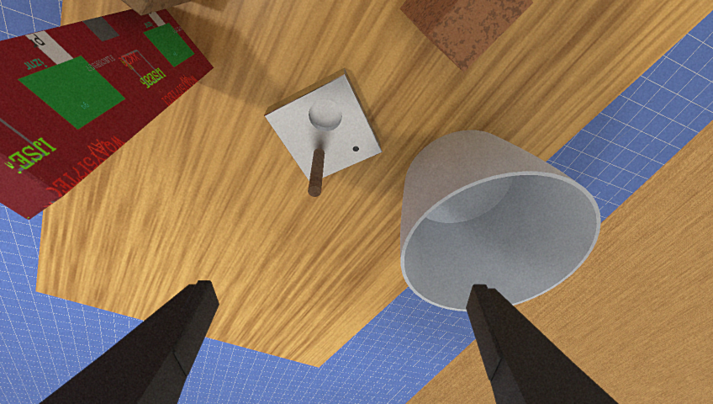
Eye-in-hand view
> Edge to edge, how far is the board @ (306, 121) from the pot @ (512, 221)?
27 mm
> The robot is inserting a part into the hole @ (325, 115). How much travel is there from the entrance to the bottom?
7 mm
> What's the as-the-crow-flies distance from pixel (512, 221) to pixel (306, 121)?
185 mm
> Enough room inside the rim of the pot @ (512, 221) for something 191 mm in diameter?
Nope
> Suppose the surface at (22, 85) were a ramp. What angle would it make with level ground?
90°
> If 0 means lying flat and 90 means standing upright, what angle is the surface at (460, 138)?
78°
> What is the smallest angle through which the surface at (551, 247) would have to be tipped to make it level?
81°
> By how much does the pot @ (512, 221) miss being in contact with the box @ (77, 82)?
142 mm
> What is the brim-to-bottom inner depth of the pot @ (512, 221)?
82 mm
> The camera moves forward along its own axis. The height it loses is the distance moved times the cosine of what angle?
37°
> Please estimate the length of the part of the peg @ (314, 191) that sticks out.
48 mm
